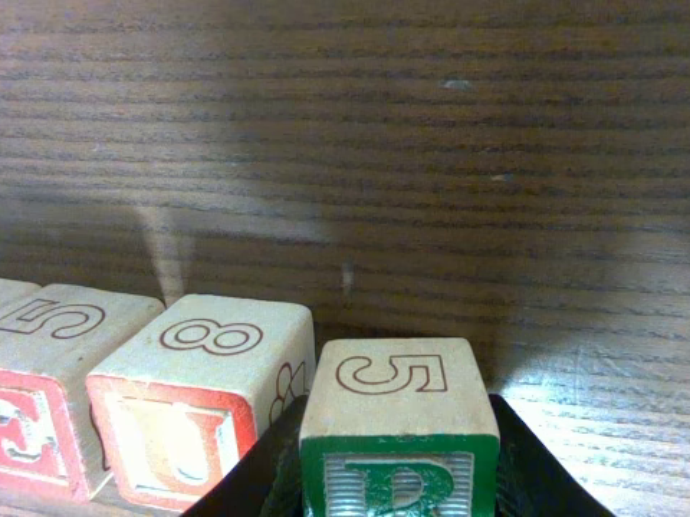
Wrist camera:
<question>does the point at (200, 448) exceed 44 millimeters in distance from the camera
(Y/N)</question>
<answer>Y</answer>
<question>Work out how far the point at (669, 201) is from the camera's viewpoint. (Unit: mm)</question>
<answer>Roughly 74 millimeters.</answer>
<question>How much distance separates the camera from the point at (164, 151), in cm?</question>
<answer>It's about 9.5 centimeters away.</answer>
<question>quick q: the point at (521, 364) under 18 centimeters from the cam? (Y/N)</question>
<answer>Y</answer>
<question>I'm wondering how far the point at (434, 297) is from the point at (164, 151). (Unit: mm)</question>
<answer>They're about 61 millimeters apart.</answer>
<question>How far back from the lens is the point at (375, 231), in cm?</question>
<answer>Maybe 9.0 centimeters.</answer>
